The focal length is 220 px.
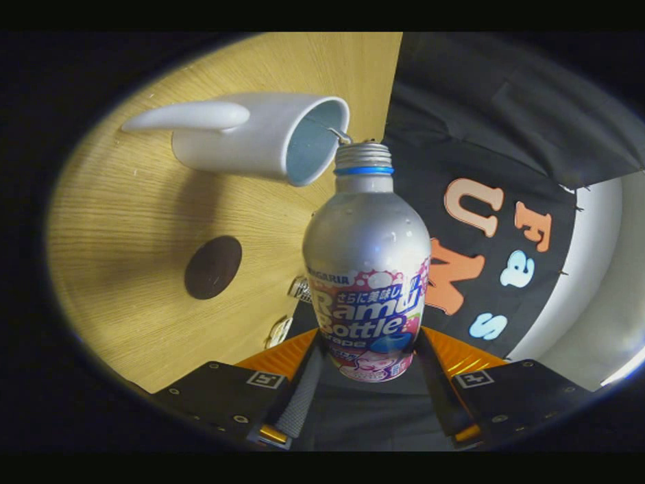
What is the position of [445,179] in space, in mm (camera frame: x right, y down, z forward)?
(427, -263, 689)

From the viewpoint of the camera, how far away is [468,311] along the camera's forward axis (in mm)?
674

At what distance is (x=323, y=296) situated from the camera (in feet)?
0.331

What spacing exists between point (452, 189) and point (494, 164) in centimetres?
20.6

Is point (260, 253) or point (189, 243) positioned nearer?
point (189, 243)

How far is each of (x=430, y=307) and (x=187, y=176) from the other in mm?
826

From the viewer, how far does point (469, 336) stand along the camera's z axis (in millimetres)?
669

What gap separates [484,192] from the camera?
64.5cm

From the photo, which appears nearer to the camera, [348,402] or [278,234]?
[278,234]

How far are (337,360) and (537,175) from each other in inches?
38.77

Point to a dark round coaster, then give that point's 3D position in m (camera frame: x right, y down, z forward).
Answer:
[213,267], at (-0.127, 0.032, 0.236)

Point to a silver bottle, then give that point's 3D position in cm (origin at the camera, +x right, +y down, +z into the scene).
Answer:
(366, 256), at (1.6, 0.6, 8.2)

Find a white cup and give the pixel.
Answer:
[263, 136]

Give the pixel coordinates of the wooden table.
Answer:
(126, 221)

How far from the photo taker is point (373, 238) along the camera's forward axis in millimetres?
82

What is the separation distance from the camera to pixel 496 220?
2.082 feet

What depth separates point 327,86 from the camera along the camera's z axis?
0.251 metres

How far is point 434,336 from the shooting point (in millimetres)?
106

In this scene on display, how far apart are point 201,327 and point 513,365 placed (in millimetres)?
303

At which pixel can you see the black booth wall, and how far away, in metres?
(503,132), 0.490 metres

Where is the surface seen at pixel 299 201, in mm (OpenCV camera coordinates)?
(-41, -82, 389)

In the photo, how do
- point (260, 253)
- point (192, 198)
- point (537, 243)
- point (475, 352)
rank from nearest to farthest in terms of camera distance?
1. point (475, 352)
2. point (192, 198)
3. point (260, 253)
4. point (537, 243)
